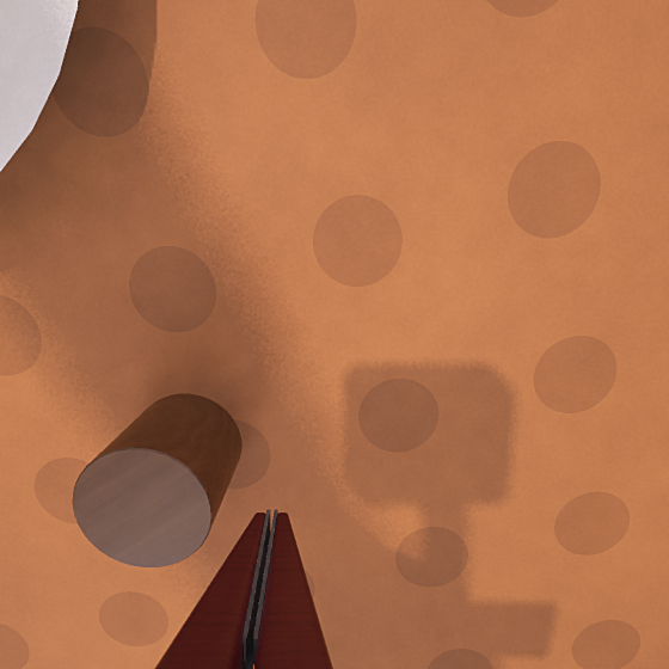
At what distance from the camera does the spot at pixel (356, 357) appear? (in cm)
Estimated at 12.0 centimeters.
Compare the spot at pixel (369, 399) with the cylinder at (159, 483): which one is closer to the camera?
That's the cylinder at (159, 483).
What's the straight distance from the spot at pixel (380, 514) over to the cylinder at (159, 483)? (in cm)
I'd say 7.2 centimeters.
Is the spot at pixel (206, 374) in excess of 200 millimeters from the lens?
no
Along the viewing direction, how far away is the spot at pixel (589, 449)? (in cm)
It's roughly 12.7 centimeters from the lens.
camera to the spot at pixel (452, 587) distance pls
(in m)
That's 0.141 meters.
